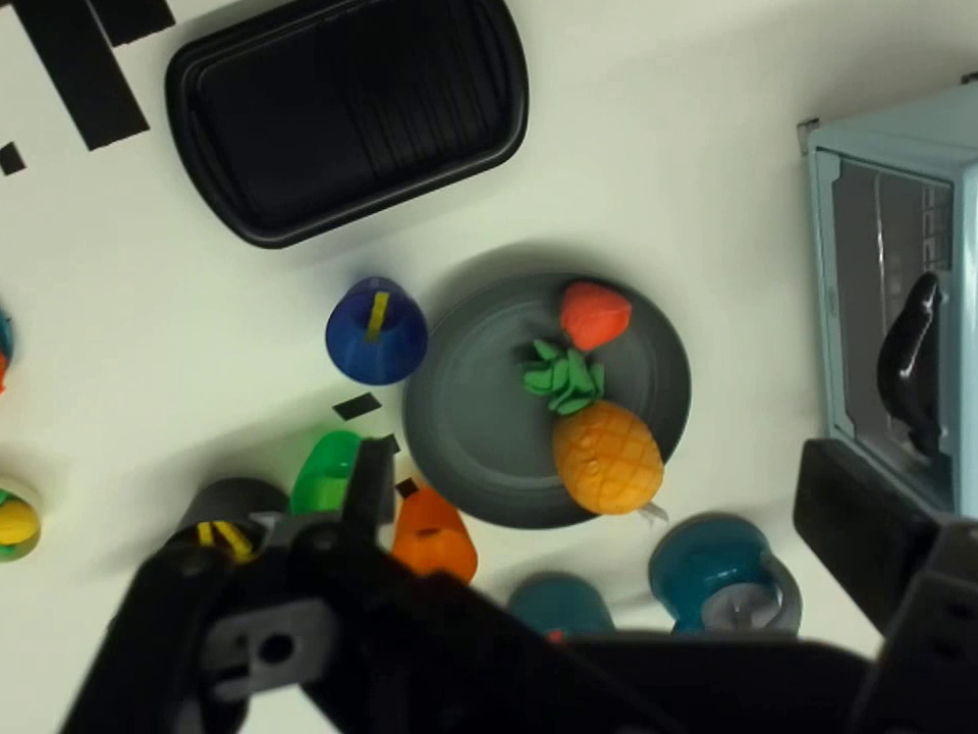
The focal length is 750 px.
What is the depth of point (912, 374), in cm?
53.7
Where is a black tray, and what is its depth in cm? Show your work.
Location: (346, 103)
Opposite edges: (184, 164), (517, 36)
Size in pixels = √((517 − 184)² + (164 − 36)²) = 357 px
True size ≈ 26.3 cm
Depth = focal length × true size / size in pixels = 750 × 26.3 / 357 = 55.3 cm
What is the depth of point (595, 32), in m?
0.564
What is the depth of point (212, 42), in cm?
53.0
